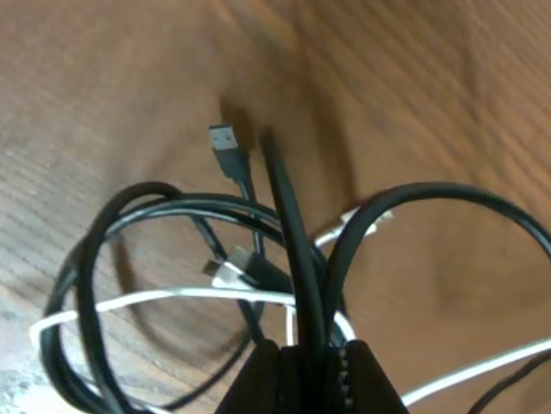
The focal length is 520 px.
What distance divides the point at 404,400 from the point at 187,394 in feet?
0.440

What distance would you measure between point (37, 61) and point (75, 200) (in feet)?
0.226

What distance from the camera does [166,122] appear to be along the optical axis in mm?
270

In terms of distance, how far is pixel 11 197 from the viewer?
259 mm

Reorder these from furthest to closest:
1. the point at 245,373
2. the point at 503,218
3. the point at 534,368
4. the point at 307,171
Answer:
the point at 534,368, the point at 503,218, the point at 307,171, the point at 245,373

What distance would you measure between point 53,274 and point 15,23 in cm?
12.2

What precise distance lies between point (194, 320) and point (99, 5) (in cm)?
16.8

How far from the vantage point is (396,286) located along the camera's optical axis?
31.2cm

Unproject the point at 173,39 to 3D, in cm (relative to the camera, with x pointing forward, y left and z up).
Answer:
(26.5, 5.2, 8.5)

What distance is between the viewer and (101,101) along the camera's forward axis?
26.2 cm

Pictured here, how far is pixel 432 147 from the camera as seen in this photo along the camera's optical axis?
0.305 m

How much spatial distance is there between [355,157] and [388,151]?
21 millimetres

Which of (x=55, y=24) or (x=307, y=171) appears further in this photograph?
(x=307, y=171)

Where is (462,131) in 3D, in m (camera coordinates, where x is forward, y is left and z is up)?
(0.309, -0.115, 0.046)

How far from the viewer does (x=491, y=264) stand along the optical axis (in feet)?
1.066

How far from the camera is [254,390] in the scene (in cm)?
7.5

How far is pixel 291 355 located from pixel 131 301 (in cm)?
20.3

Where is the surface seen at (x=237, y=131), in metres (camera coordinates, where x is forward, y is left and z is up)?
(0.278, 0.020, 0.040)

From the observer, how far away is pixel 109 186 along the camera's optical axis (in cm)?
26.8

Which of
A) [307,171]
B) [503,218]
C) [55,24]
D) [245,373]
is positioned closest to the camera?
[245,373]

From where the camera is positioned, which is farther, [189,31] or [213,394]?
[213,394]

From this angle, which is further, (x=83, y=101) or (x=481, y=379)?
(x=481, y=379)

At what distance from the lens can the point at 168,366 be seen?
28.7 cm
